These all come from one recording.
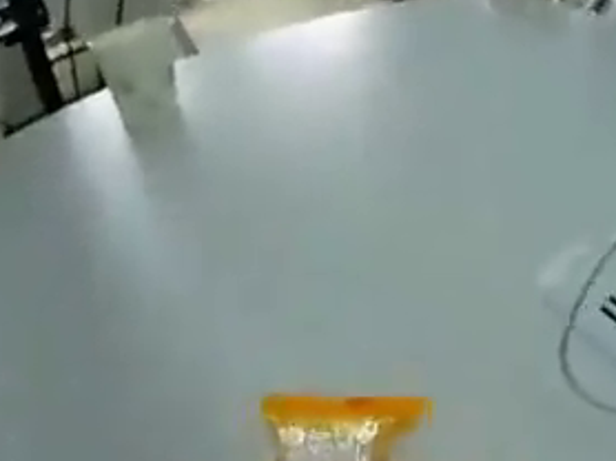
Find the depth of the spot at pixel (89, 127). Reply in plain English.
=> It's about 15.6 in away.
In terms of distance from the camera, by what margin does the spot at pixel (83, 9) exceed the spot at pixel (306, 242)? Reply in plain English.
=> That's about 55.6 in.
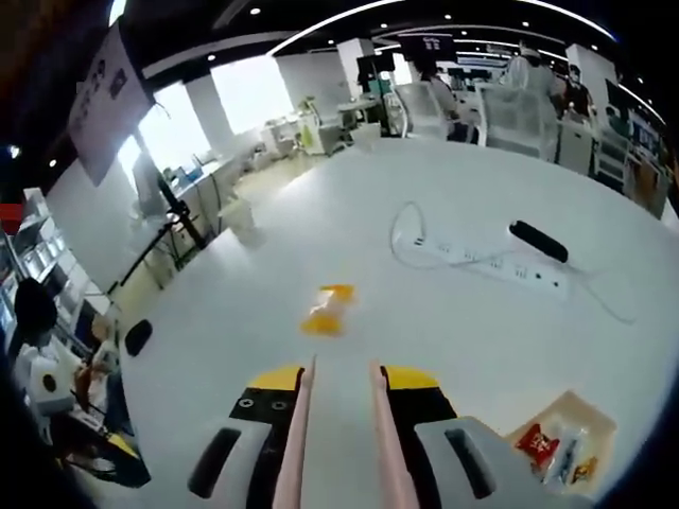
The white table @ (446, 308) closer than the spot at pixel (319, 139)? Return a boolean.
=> true
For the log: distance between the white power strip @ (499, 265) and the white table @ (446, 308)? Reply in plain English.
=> It comes to 4.4 in.
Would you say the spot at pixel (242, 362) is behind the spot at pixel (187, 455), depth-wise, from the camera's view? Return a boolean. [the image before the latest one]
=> true
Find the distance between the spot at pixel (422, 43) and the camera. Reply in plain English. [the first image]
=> Maybe 18.7 in.
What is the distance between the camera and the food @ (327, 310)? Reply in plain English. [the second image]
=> Roughly 10.7 in.
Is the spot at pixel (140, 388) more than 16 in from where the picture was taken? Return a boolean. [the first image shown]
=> false
